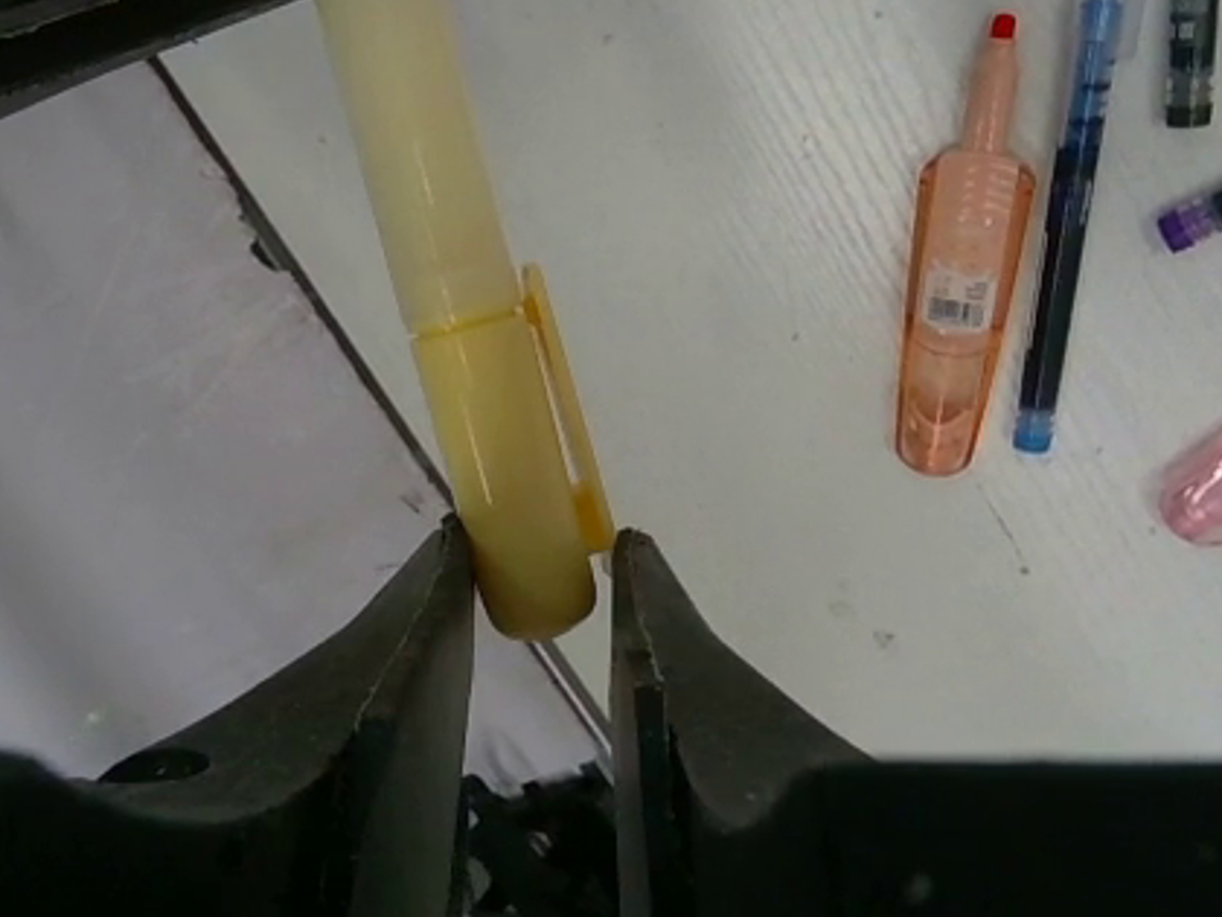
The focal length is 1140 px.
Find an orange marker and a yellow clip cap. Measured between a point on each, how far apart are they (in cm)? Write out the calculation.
Orange marker: at (979, 190), depth ≈ 27.1 cm
Yellow clip cap: at (493, 374), depth ≈ 13.2 cm
Gap across the image ≈ 11.5 cm
Depth gap = 27.1 − 13.2 = 13.9 cm
Distance = √(gap across the image² + depth gap²) = √(11.5² + 13.9²) = 18.0 cm
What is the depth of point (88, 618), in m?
0.505
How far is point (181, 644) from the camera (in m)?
0.483
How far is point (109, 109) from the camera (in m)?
0.385
